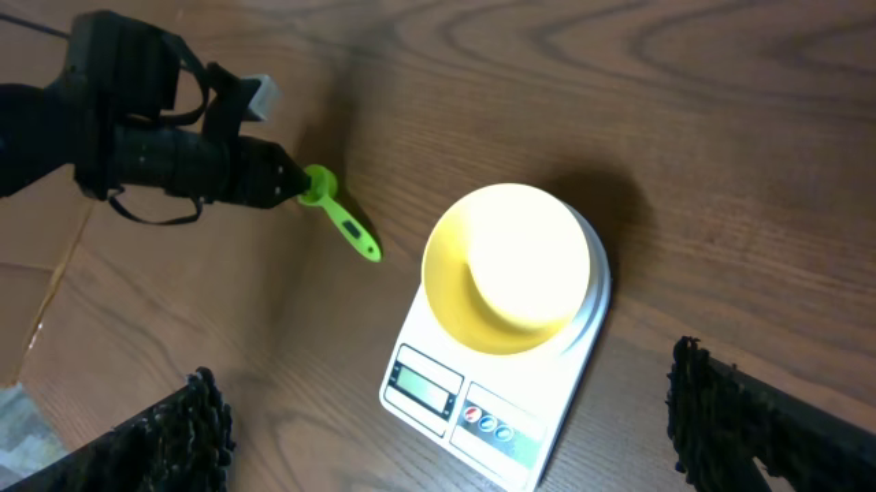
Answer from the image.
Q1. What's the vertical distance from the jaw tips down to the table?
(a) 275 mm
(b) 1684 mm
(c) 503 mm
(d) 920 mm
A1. a

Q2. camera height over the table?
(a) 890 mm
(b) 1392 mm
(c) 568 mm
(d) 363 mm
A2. d

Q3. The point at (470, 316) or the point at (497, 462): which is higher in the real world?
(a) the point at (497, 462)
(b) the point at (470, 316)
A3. b

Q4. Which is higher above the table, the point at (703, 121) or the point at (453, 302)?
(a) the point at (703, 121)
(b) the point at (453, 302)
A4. b

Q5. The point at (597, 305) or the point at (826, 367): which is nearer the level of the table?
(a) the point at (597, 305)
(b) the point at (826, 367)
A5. b

